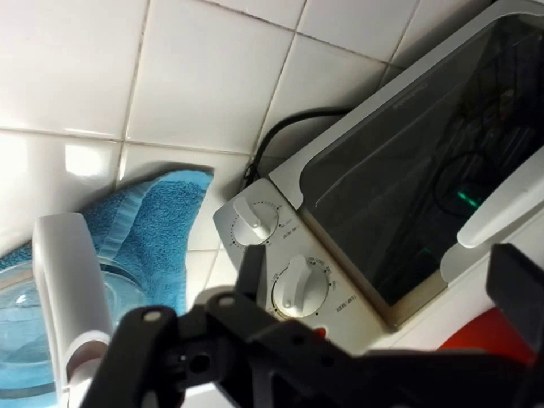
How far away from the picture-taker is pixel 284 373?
8.6 cm

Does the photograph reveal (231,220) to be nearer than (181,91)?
No

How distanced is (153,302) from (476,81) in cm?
39.0

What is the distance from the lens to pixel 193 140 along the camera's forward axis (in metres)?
0.344

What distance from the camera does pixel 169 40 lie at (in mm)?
290

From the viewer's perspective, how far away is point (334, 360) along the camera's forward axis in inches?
3.32

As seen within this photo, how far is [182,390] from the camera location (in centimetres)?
11.5

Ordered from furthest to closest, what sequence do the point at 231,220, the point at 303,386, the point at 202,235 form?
1. the point at 202,235
2. the point at 231,220
3. the point at 303,386

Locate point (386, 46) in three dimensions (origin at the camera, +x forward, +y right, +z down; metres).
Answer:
(0.372, 0.104, -0.143)

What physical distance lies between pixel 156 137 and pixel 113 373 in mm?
260

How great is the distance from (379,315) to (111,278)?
226mm

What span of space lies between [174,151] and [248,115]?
0.222 ft

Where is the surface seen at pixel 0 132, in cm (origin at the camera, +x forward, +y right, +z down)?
(28.1, -17.3, -4.6)

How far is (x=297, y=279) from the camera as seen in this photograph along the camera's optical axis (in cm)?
28.5

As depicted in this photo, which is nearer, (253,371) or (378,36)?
(253,371)

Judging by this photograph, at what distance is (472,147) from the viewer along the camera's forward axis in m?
0.461

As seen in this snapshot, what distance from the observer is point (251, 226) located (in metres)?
0.315

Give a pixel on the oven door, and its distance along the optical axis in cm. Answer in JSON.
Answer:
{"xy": [417, 175], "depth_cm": 45.2}
